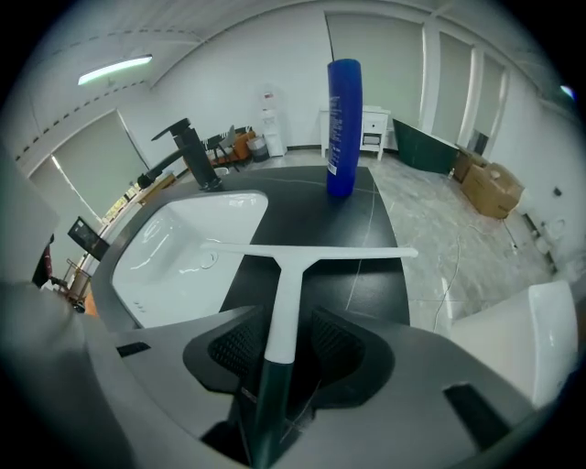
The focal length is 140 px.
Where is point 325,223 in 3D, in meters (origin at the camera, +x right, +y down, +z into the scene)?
(0.048, -0.021, 0.189)

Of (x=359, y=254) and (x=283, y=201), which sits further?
(x=283, y=201)

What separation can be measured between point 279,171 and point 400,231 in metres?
1.169

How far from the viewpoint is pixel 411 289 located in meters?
0.704

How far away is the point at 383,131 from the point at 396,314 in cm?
241.3

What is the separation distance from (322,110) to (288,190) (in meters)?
2.118

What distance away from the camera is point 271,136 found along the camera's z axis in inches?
81.47

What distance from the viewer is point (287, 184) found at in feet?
0.867

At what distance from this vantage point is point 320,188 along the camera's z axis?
239mm

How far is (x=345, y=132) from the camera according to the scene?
13.8 cm

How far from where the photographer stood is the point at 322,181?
0.251 m

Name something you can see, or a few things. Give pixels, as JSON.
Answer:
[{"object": "squeegee", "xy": [290, 275]}]

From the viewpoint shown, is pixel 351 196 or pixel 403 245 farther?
pixel 403 245

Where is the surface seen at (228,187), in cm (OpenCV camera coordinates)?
(-14.7, -12.0, 30.1)

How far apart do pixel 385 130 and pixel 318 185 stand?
2259 millimetres

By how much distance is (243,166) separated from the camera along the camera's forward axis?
92.02 inches

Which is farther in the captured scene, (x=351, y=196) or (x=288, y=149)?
(x=288, y=149)

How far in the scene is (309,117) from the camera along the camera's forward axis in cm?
191.3
